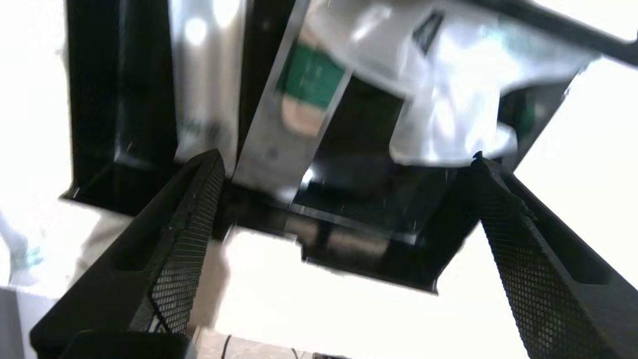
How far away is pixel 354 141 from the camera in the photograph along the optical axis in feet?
0.671

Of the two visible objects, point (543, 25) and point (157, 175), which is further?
point (157, 175)

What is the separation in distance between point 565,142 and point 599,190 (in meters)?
0.049

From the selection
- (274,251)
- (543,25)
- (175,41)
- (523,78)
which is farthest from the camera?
(274,251)

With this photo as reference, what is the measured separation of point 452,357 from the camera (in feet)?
1.017

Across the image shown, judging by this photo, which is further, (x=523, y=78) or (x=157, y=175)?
(x=157, y=175)

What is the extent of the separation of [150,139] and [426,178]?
161 millimetres

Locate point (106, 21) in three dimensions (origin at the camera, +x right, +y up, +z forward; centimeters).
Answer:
(-9.6, 7.2, 16.5)

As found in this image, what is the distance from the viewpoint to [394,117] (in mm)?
198

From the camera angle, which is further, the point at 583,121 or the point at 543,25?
the point at 583,121

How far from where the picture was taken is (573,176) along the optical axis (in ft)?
0.768

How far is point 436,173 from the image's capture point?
21.4cm

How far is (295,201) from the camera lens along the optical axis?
22.4 cm

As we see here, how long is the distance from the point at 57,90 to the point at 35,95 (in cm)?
1.4

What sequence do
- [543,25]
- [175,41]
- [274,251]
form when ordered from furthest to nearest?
[274,251] > [175,41] > [543,25]

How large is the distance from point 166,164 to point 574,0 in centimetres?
20.4

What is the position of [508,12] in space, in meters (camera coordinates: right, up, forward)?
(0.065, 0.057, 0.124)

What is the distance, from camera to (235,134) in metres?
0.193

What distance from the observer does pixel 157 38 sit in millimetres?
179

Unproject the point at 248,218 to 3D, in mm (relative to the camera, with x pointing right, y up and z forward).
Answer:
(-41, -23, 212)

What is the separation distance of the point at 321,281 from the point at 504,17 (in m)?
0.204

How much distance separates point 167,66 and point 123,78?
0.025m

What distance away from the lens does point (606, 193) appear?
0.242 metres
